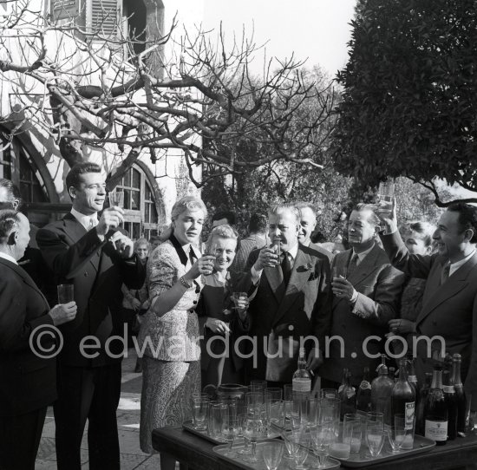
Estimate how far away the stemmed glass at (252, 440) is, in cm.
288.1
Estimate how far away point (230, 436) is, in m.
2.916
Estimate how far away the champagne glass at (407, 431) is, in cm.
277.0
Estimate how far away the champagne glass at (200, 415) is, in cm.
305.9
